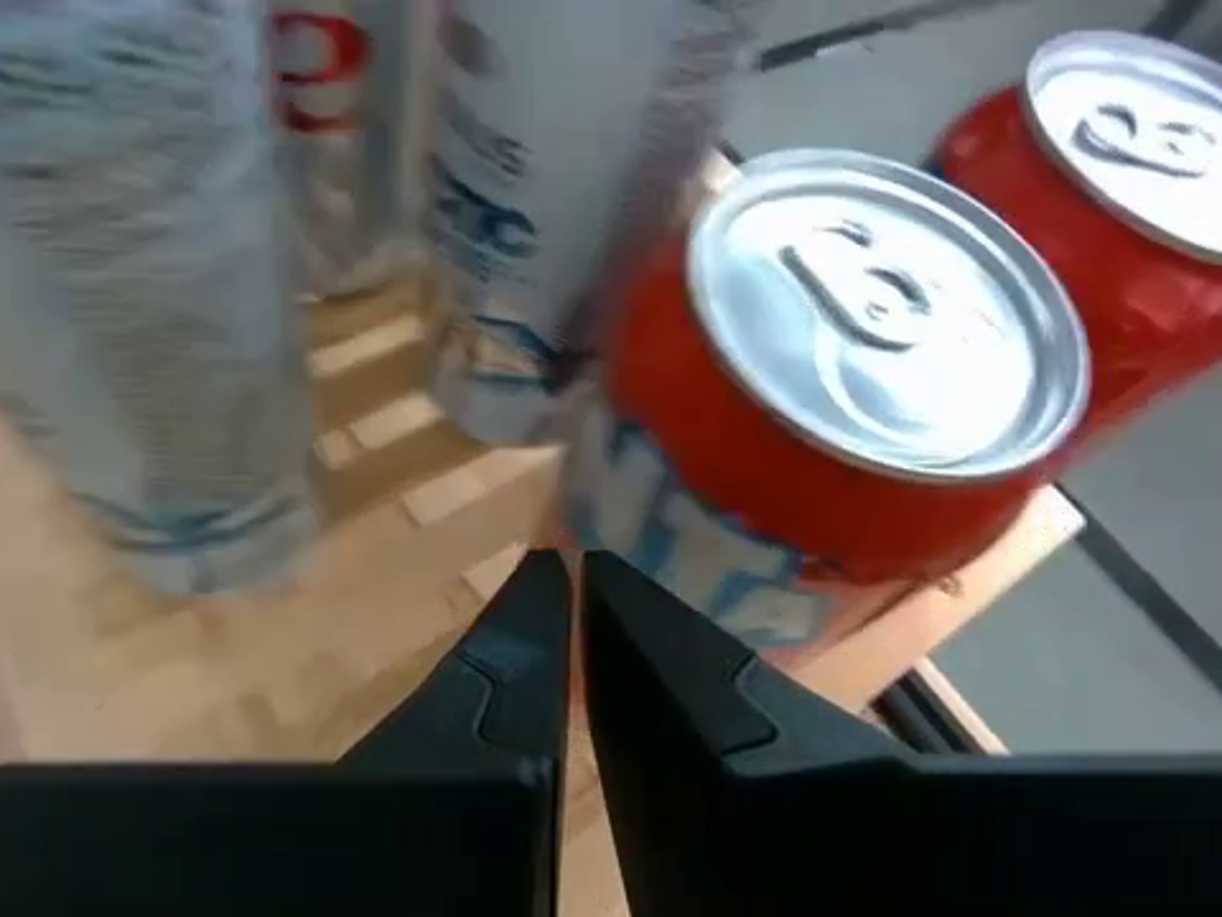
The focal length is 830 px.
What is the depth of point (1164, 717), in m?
1.281
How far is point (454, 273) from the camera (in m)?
0.182
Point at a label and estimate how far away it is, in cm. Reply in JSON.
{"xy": [637, 518], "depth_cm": 12.3}
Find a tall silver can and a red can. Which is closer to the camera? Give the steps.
Tall silver can: at (350, 42), depth ≈ 16.9 cm
Red can: at (1136, 156), depth ≈ 13.3 cm
Compare the depths: 13.3 < 16.9
Answer: red can
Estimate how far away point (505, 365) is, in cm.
19.6
